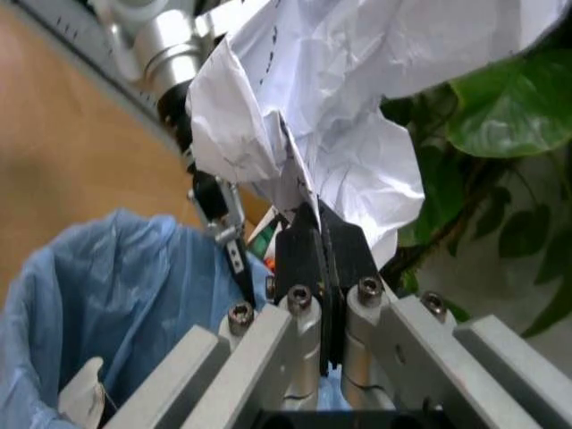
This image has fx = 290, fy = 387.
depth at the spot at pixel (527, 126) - 40.1 centimetres.
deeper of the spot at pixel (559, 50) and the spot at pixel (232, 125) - The spot at pixel (559, 50).
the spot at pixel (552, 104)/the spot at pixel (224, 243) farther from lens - The spot at pixel (552, 104).
